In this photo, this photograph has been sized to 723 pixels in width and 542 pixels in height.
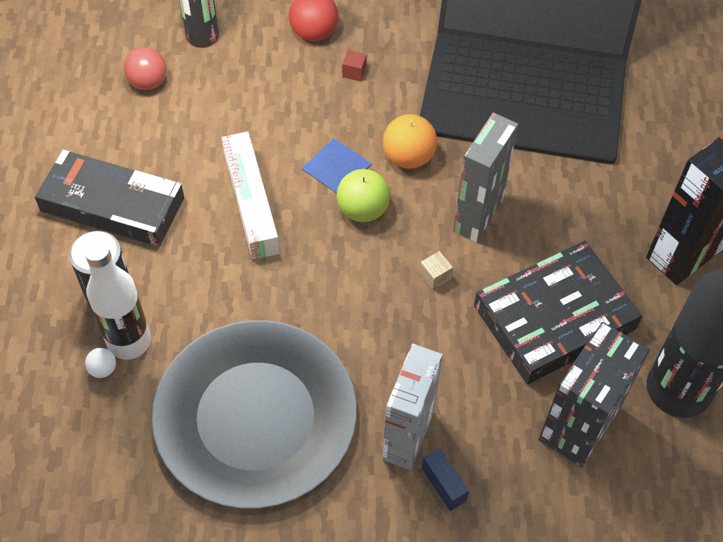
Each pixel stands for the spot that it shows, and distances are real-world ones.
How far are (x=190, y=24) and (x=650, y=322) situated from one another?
2.735 feet

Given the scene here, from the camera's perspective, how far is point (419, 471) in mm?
1442

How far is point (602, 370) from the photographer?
132.9 cm

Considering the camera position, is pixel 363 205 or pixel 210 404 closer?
pixel 210 404

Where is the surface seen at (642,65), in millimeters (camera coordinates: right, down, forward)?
(447, -328, 1797)

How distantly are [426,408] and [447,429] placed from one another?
12.7 centimetres

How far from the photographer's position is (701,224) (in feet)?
4.80

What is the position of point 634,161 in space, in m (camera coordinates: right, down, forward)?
(0.411, -0.164, 1.698)

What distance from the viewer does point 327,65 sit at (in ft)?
5.87

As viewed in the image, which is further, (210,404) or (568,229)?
(568,229)

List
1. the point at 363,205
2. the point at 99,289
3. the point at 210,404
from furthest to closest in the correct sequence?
the point at 363,205 > the point at 210,404 > the point at 99,289

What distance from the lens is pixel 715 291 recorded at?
4.189 ft

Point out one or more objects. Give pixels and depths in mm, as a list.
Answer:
- tile (335, 164): 1688 mm

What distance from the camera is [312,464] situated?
1.43 m

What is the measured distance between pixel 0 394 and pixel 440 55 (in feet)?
2.76

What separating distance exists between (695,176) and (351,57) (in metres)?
0.59

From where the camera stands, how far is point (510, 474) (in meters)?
1.44

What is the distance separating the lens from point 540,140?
67.03 inches
